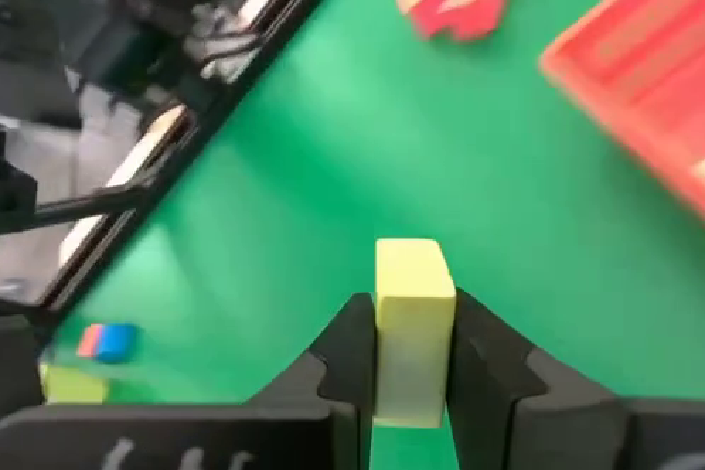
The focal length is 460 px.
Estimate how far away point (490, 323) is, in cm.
8.5
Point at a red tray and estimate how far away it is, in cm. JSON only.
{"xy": [677, 61], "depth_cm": 20.4}
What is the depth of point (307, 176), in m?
0.36
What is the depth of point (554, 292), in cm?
20.8
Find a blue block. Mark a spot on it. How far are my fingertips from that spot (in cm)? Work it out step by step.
Where the fingertips would meet: pixel (396, 310), depth ≈ 10.9 cm
Blue block: pixel (119, 333), depth ≈ 43.2 cm
Forward = object depth − fingertip depth = 43.2 − 10.9 = 32.3 cm
Right of the fingertips ≈ -23.1 cm
Down from the fingertips ≈ 7.7 cm
Straight-line distance = √(forward² + right² + down²) = √(32.3² + (-23.1)² + 7.7²) = 40.4 cm
